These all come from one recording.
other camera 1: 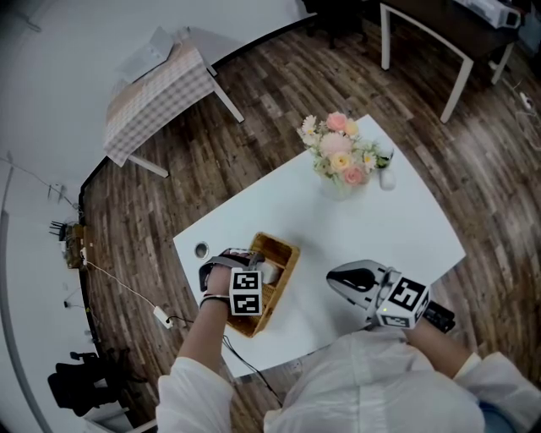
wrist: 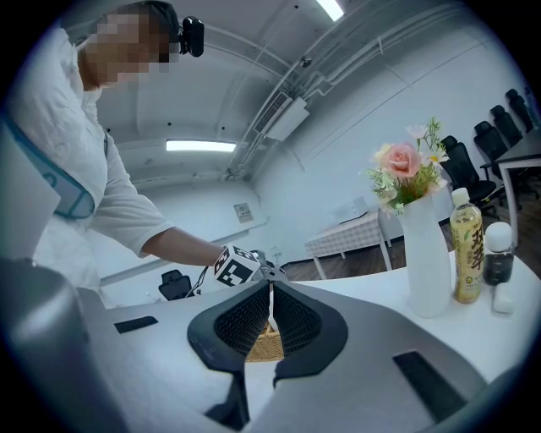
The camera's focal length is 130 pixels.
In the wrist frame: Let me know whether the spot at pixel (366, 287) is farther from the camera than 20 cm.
yep
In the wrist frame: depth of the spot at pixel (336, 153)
around 208 cm
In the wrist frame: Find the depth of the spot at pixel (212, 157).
around 280 cm
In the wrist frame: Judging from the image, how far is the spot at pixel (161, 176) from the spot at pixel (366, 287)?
around 336 cm
